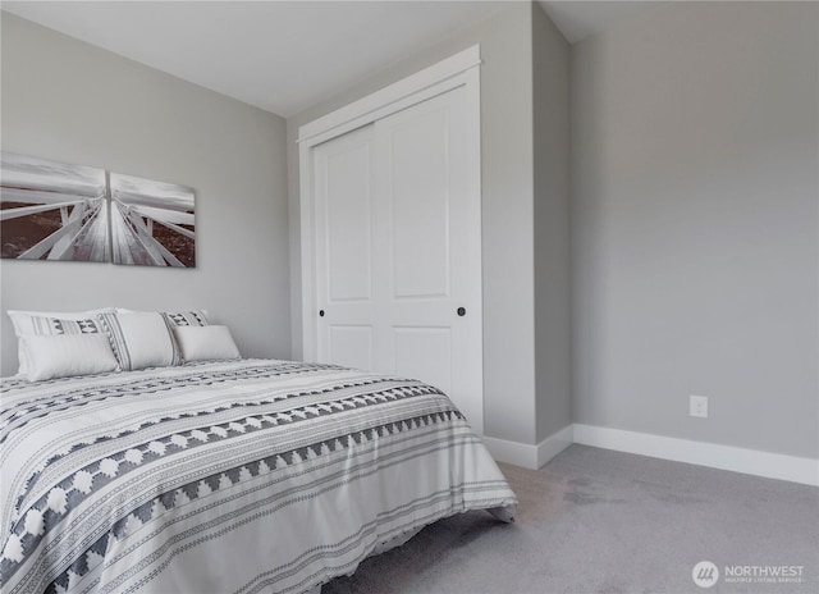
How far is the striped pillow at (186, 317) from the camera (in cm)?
262.5
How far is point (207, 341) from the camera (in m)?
2.46
